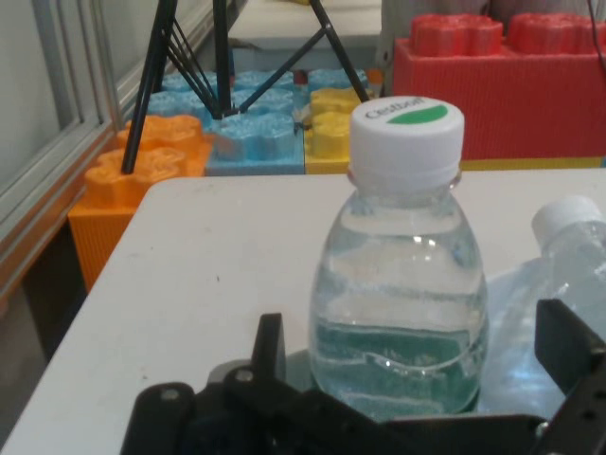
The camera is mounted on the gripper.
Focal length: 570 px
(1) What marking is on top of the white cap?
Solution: It has dark lettering and a green leaf-like shape.
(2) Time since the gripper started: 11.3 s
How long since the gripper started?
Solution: It has been 11.3 s since the gripper started.
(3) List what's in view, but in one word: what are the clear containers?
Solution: Bottles
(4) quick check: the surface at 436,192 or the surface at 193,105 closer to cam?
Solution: The surface at 436,192
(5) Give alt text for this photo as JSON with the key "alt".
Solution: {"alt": "A clear bottle with a white cap near a black gripper at a white table, with large colourful blocks behind"}
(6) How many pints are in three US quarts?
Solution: There are six US pints in three US quarts.
